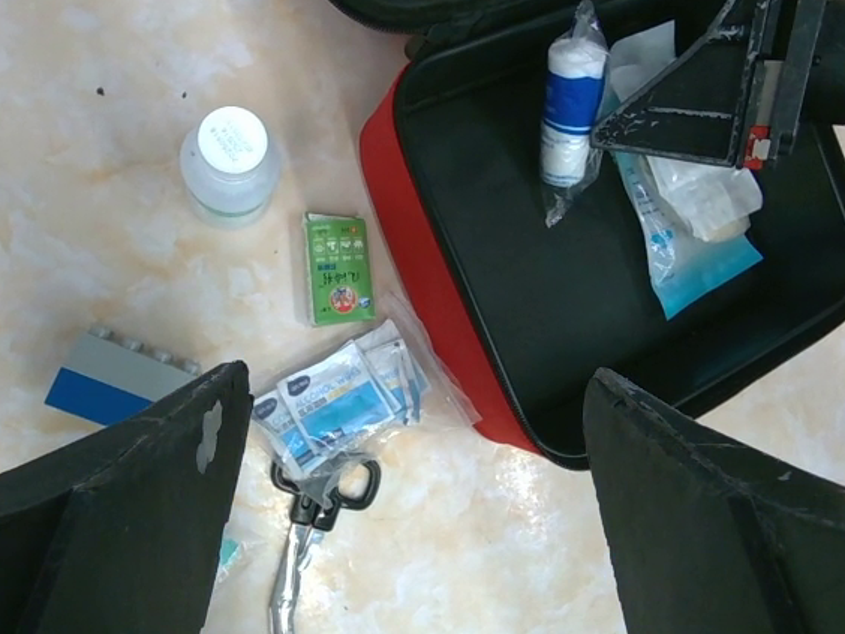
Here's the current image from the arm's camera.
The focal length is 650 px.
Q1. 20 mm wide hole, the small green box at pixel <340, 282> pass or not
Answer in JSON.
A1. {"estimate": false}

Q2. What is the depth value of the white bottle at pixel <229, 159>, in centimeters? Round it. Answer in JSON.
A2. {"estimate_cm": 27}

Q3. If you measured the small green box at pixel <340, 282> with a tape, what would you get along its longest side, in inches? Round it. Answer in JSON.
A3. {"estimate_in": 2}

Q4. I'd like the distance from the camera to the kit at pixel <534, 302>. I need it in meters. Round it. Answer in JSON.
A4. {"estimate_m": 0.41}

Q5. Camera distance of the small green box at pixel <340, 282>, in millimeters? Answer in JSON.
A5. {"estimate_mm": 362}

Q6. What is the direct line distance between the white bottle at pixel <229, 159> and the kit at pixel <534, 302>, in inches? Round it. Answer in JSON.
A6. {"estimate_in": 8}

